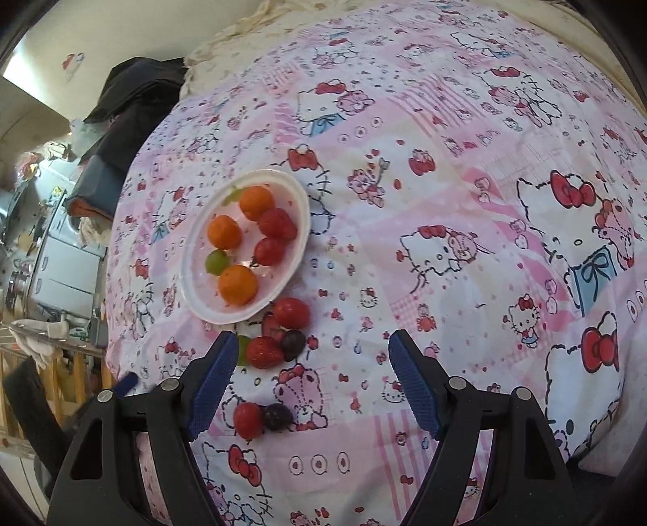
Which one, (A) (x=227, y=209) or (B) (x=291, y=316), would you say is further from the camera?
(A) (x=227, y=209)

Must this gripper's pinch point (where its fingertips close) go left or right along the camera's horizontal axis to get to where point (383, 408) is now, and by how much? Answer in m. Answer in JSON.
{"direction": "right", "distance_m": 0.051}

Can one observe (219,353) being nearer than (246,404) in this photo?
Yes

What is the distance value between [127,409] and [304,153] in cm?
29.6

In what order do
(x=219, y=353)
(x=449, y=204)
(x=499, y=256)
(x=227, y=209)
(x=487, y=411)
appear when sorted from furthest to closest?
(x=227, y=209) → (x=449, y=204) → (x=499, y=256) → (x=219, y=353) → (x=487, y=411)

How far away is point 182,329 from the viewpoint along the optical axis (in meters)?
0.284

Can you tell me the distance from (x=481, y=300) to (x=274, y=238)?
0.680ft

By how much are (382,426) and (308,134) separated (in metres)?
0.329

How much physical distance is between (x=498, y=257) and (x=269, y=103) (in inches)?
17.20

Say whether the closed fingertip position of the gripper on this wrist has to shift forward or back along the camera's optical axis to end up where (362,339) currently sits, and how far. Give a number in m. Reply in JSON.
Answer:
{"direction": "forward", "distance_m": 0.064}

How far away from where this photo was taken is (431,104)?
215mm

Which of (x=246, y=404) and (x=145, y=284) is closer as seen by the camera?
(x=246, y=404)

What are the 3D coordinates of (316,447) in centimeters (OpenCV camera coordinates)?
(0.2, 14.7, 16.7)

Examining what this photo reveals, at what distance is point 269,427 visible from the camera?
0.607 feet

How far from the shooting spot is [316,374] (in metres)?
0.200

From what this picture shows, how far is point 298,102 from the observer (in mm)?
339

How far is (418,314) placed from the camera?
0.567 feet

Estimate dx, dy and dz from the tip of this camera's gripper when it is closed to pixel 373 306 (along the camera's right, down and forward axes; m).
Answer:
(0.048, -0.006, 0.069)

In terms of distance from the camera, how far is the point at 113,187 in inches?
19.38

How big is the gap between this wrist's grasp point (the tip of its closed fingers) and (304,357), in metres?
0.091

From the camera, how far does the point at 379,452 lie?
0.462 ft

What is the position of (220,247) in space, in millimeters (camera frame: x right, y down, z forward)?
(-113, -26, 291)

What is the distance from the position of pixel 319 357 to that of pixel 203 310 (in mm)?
155

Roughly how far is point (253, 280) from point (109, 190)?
22.63 inches

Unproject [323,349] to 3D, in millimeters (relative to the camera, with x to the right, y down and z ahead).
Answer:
(9, 69, 206)

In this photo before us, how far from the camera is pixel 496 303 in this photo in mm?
142

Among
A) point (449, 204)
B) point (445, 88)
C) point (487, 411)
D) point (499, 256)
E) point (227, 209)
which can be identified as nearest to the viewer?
point (487, 411)
